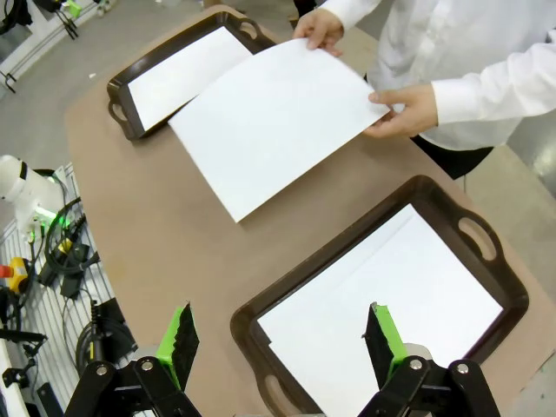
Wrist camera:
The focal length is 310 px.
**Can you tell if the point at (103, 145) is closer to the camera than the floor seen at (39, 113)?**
Yes.

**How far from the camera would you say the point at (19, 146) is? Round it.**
Around 217 centimetres.

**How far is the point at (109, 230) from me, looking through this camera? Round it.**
Around 56 centimetres.

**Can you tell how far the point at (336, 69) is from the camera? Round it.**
Around 45 centimetres.

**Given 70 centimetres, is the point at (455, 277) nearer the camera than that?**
Yes.

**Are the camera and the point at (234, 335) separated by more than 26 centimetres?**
Yes.

